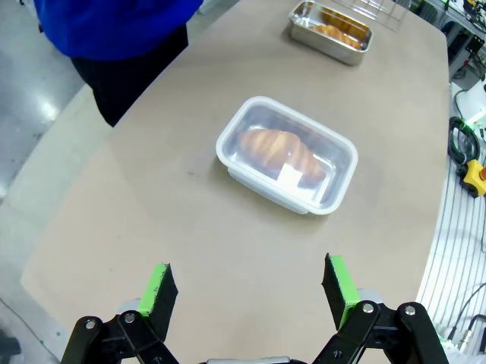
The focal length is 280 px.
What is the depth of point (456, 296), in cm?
50.4
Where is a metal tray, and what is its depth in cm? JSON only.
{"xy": [309, 14], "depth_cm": 58.4}
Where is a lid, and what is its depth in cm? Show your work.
Pixel: (289, 158)
Endpoints: (227, 125), (345, 188)
Span in pixels = sqrt((345 - 227)^2 + (188 - 125)^2) = 134 px
True span ≈ 19.6 cm
Distance from the camera = focal length * true span / span in pixels = 280 * 19.6 / 134 = 41.0 cm
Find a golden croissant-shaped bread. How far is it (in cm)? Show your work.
Pixel: (270, 149)
Endpoints: (238, 140), (321, 164)
Span in pixels = sqrt((321 - 238)^2 + (164 - 140)^2) = 86 px
True span ≈ 13.3 cm
Distance from the camera = focal length * true span / span in pixels = 280 * 13.3 / 86 = 43.3 cm
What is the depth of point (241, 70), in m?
0.508
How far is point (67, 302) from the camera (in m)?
0.335
